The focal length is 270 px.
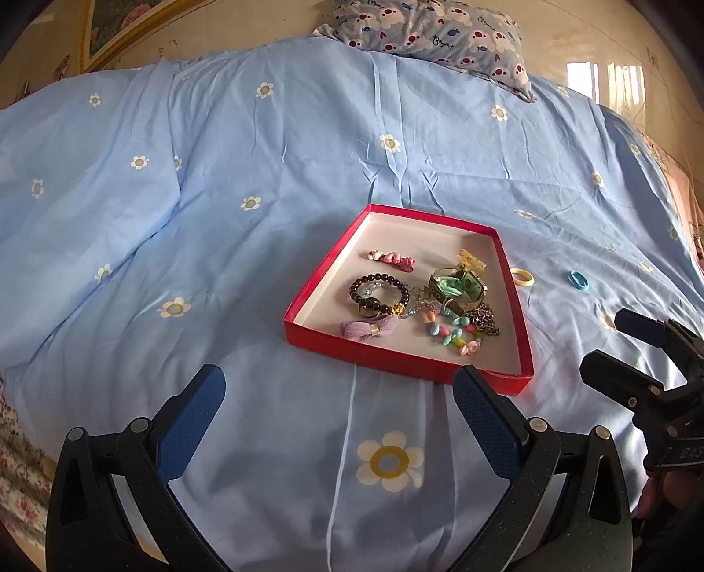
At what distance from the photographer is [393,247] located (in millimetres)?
369

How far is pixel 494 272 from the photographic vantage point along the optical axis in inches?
12.53

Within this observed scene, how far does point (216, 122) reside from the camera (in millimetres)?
545

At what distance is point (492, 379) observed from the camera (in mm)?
173

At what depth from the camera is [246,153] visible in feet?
1.847

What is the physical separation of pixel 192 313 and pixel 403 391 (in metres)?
0.265

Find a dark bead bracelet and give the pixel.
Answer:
(378, 295)

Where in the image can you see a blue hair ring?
(578,280)

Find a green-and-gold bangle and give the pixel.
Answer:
(458,288)

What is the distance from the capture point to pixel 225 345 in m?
0.257

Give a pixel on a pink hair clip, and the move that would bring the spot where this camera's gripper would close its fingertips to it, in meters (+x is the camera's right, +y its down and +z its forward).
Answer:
(392, 258), offset (0.065, -0.073, 0.198)

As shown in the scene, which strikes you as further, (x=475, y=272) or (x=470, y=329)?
(x=475, y=272)

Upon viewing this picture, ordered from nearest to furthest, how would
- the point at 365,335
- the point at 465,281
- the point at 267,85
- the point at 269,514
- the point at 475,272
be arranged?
1. the point at 269,514
2. the point at 365,335
3. the point at 465,281
4. the point at 475,272
5. the point at 267,85

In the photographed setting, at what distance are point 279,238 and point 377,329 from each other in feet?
0.892

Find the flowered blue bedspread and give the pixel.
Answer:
[264,175]

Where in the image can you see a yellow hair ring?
[522, 277]

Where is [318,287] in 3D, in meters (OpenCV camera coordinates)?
(-0.022, -0.002, 0.285)

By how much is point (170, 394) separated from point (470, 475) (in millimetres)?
262

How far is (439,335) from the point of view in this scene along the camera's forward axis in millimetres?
239

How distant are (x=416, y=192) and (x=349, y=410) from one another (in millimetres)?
475

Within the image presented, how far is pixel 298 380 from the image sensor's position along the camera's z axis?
0.699 ft

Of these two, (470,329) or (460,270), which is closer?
(470,329)

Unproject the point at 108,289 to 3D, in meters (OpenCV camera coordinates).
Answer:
(-0.418, 0.000, 0.360)
